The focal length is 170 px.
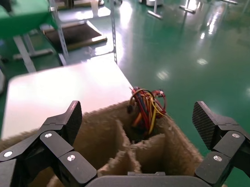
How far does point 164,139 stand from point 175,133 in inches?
1.28

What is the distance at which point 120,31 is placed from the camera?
3006 millimetres

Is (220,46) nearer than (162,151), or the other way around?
(162,151)

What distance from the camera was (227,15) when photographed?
142.05 inches

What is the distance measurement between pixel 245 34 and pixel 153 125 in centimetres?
338.6

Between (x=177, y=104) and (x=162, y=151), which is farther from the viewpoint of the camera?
(x=177, y=104)

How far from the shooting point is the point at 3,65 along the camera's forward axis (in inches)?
86.65

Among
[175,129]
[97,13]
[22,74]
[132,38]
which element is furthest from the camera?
[132,38]

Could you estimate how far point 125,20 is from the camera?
3397 millimetres

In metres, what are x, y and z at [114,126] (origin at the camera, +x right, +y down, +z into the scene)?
(-0.026, 0.080, 0.409)

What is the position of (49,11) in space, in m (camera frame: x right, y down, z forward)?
(-0.533, -0.583, 1.208)

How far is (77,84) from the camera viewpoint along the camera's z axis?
89.4 cm

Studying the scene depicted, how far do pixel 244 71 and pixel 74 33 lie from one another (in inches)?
81.91

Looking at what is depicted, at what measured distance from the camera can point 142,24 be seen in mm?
3256

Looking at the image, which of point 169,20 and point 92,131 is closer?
point 92,131

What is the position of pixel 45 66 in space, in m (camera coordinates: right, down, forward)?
(-1.015, -0.347, 2.176)

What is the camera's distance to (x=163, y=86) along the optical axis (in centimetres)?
188.6

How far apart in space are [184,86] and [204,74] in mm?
380

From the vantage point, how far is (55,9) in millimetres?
1246

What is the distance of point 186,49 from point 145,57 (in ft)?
2.165

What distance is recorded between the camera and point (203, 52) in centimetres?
243.0

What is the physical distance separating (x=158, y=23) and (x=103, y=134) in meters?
3.303

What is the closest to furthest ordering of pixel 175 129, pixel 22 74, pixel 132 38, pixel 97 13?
pixel 175 129 → pixel 97 13 → pixel 22 74 → pixel 132 38
